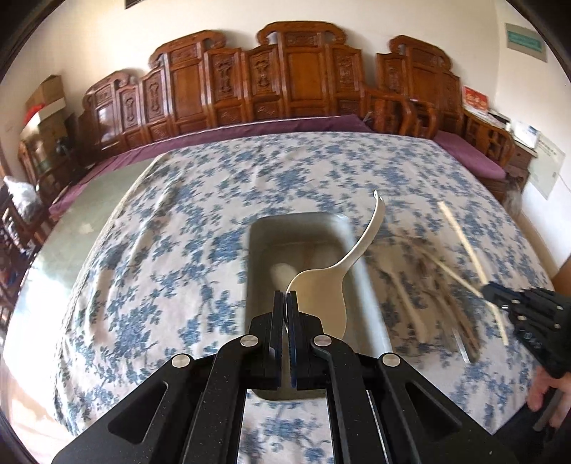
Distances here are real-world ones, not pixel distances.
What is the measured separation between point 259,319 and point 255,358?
0.024 m

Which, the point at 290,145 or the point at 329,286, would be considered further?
the point at 290,145

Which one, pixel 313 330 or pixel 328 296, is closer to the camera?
pixel 313 330

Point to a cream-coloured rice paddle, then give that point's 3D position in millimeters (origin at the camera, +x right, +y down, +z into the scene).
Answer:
(323, 296), at (28, 39, 154)

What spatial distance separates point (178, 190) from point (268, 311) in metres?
0.356

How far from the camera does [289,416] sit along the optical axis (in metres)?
0.160

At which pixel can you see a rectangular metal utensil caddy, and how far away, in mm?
(261, 250), 282 mm

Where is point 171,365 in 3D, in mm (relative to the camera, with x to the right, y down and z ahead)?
(-40, 43, 61)

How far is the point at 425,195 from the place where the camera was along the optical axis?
0.381 m

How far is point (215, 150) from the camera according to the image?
22.88 inches

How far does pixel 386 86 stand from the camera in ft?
3.234

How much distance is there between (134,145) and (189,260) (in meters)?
1.413

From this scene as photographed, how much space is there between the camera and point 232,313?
241 millimetres

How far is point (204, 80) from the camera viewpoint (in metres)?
0.966

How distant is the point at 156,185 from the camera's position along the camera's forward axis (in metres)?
0.471

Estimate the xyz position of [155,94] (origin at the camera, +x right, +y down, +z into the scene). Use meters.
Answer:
(-0.822, -0.942, 0.971)

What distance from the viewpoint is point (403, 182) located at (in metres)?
0.410

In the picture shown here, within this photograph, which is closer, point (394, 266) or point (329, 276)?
point (329, 276)

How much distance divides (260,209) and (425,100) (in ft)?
4.713
